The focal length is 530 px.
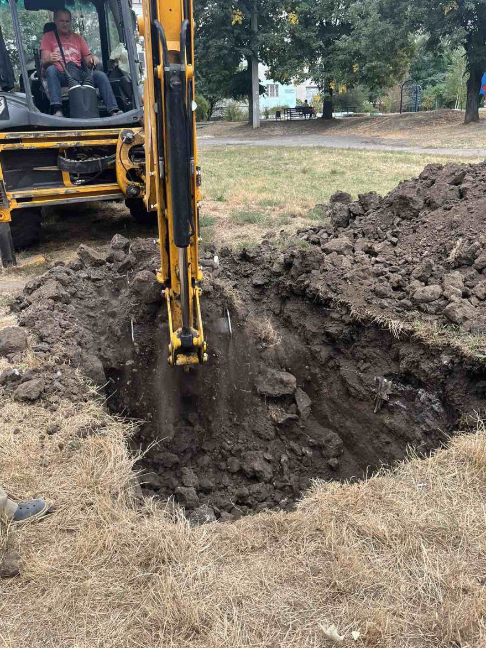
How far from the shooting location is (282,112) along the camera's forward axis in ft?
119

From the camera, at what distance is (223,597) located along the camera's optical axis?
2.36m

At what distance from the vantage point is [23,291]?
5.35 m

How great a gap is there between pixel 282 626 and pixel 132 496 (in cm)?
114

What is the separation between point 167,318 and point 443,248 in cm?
280

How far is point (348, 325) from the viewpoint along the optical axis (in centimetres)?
479

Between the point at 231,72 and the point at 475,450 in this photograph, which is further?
the point at 231,72

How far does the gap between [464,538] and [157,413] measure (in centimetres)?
252

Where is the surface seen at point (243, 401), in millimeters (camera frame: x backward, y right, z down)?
(-4521, 5, 659)

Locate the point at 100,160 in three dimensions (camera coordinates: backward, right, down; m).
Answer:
(-6.66, -1.81, -2.08)

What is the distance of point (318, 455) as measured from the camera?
13.9 feet

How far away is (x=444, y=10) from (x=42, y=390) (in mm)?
20305

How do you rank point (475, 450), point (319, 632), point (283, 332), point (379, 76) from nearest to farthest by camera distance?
point (319, 632), point (475, 450), point (283, 332), point (379, 76)

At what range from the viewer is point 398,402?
430cm

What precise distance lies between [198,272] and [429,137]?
18.1m

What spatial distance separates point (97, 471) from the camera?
304 centimetres

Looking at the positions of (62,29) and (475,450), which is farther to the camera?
(62,29)

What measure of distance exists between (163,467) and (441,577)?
7.03 ft

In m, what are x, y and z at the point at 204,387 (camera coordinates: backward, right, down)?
(-4.50, -0.32, 0.54)

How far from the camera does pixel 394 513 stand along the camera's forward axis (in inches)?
108

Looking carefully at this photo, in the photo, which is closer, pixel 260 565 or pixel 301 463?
pixel 260 565

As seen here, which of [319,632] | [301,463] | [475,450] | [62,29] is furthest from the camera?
[62,29]

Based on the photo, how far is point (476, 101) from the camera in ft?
66.5
